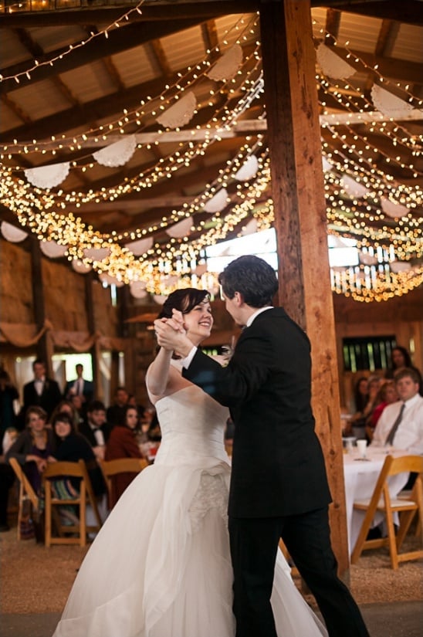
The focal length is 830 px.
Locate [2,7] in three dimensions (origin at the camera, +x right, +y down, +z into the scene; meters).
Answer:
(-1.19, -1.77, 4.71)

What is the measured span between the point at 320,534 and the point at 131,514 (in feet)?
2.82

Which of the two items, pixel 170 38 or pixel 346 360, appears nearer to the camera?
pixel 170 38

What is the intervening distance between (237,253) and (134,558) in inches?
349

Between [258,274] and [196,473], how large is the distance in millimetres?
851

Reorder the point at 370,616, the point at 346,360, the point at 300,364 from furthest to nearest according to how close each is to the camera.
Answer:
the point at 346,360
the point at 370,616
the point at 300,364

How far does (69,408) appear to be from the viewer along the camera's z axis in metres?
8.05

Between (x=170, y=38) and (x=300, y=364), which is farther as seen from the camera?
(x=170, y=38)

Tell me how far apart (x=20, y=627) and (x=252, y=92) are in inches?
200

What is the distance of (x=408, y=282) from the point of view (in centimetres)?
1274

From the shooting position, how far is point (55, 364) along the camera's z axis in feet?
50.0

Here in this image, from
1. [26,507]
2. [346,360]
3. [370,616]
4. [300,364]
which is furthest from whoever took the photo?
[346,360]

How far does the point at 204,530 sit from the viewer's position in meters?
3.01

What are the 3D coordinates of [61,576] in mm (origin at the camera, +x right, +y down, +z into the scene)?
(-995, 1709, 5492)

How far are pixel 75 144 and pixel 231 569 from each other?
531cm

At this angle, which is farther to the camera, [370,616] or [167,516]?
[370,616]

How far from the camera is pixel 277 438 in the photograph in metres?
2.60

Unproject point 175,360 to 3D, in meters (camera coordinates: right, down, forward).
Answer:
(-0.14, 0.17, 3.33)

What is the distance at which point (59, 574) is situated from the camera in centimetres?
555

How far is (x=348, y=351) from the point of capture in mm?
17500

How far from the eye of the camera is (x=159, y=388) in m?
3.18

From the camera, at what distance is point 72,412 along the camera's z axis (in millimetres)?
8086

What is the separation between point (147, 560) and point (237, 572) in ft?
1.59
